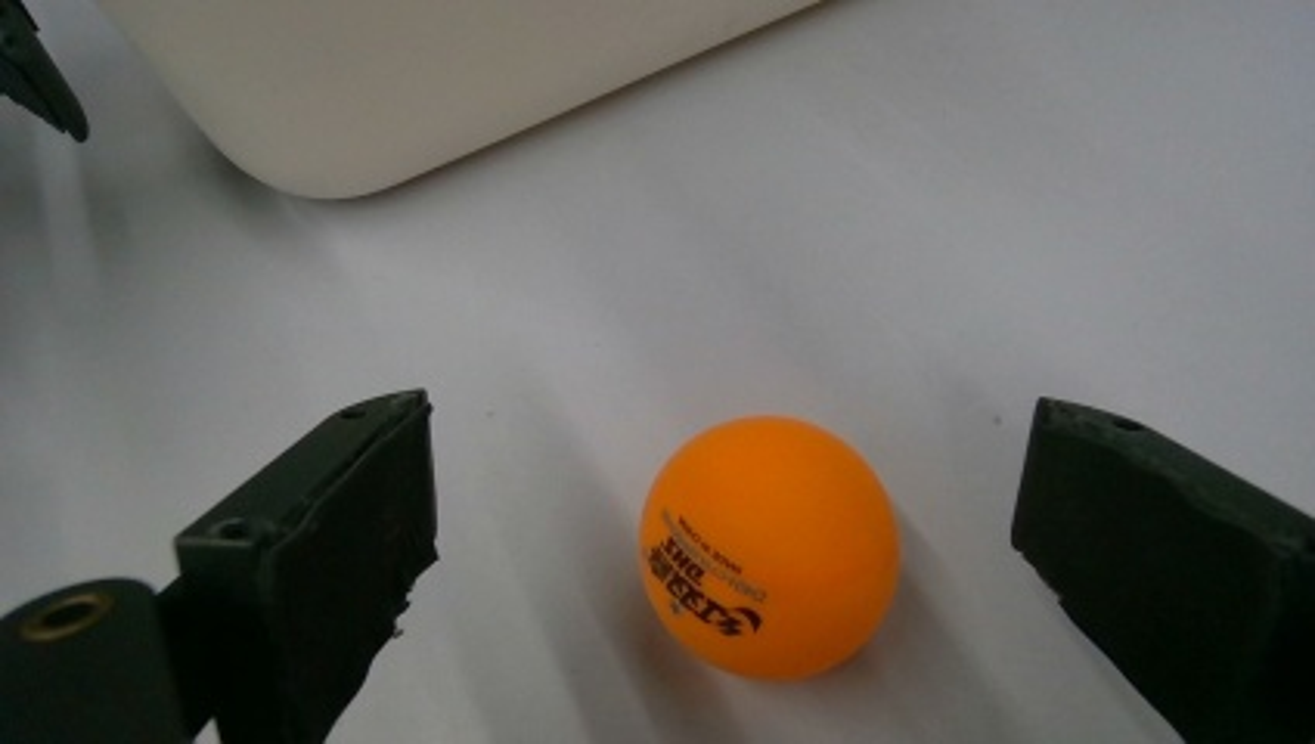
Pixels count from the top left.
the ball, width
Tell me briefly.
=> The width of the ball is 3.8cm.
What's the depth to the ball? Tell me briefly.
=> The camera sees the ball at a depth of 9.1cm.
